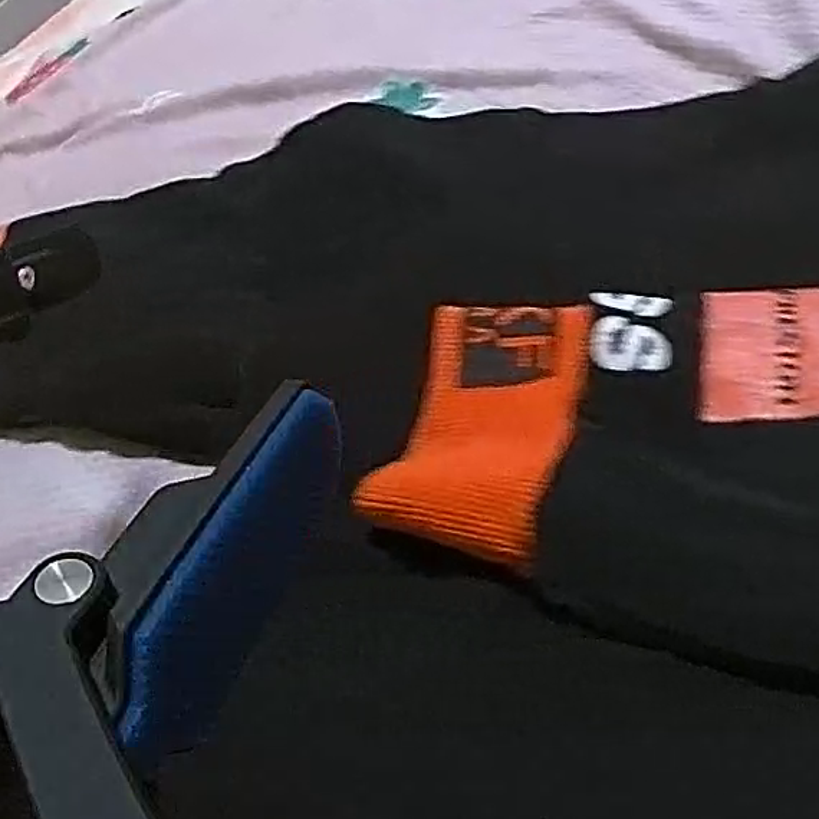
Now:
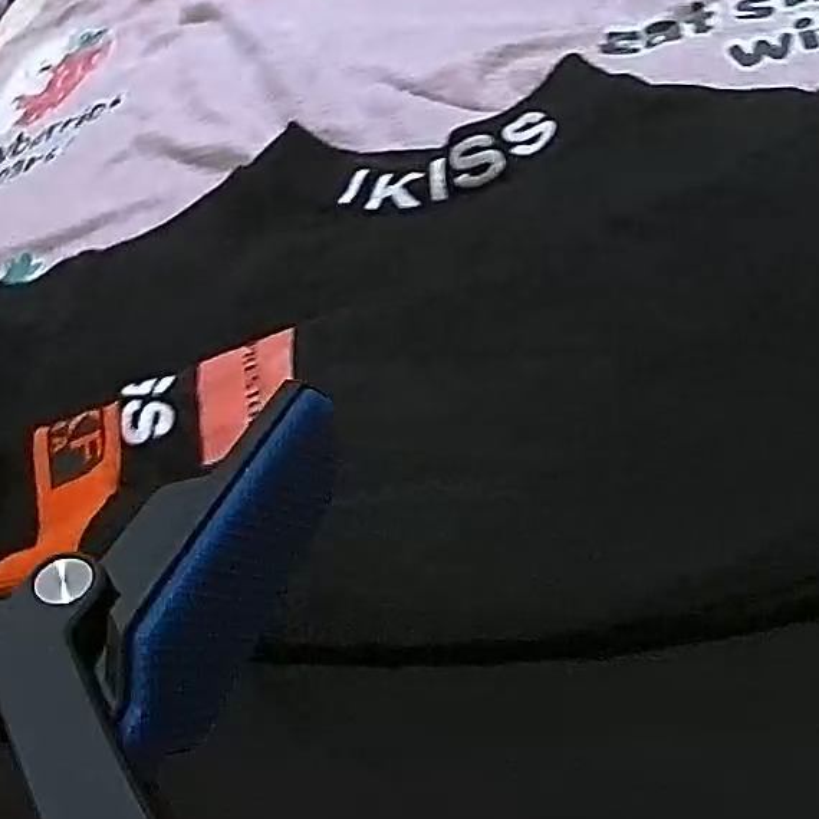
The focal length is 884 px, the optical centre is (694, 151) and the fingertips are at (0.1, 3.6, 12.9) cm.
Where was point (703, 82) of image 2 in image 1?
out of view
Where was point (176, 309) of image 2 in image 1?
[652, 216]
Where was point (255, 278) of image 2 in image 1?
[767, 212]
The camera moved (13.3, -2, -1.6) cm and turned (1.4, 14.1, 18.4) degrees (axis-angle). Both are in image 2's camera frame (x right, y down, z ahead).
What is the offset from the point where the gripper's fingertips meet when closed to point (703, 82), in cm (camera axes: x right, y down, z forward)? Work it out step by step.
Same point in image 1: out of view, so can't triangulate
Estimated depth: about 35.2 cm
Right of the camera = (x - centre x) * depth / focal length = (703 - 694) * 35.2 / 884 = 0.4 cm
Down from the camera = (y - centre y) * depth / focal length = (82 - 151) * 35.2 / 884 = -2.7 cm
From the fingertips = (right, down, depth) - fingertips = (0.4, -2.7, 35.2) - (0.1, 3.6, 12.9) = (0.3, -6.3, 22.3) cm
Between the fingers? no
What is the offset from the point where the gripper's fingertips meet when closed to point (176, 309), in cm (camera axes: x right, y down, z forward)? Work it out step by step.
Same point in image 1: (652, 216)
Lens distortion: too large to triangulate
Estimated depth: about 30.0 cm
Right of the camera: about -20.4 cm
Down from the camera: about 6.2 cm
From the fingertips = (right, down, depth) - fingertips = (-20.4, 6.2, 30.0) - (0.1, 3.6, 12.9) = (-20.5, 2.6, 17.1) cm
Between the fingers? no
